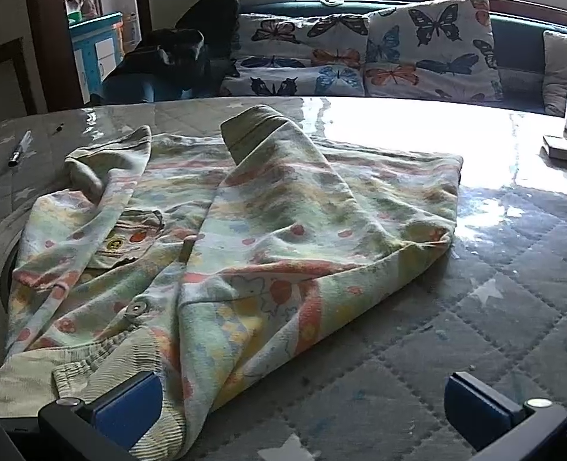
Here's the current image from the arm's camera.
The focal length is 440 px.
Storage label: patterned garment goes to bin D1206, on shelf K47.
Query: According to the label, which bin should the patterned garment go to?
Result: The patterned garment should go to bin D1206.
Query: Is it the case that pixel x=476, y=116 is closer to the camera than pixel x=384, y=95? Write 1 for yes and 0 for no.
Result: 1
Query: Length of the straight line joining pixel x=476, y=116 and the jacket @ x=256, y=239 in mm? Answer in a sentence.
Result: The estimated distance from the jacket @ x=256, y=239 to pixel x=476, y=116 is 377 mm.
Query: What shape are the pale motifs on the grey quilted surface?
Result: Five-pointed stars
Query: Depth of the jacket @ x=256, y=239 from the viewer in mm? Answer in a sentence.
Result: In this image, the depth of the jacket @ x=256, y=239 is roughly 279 mm.
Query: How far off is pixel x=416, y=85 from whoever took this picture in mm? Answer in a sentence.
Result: In this image, the depth of pixel x=416, y=85 is roughly 1661 mm.
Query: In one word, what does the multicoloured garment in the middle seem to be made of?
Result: Fabric
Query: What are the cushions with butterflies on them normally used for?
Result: Leaning or resting on
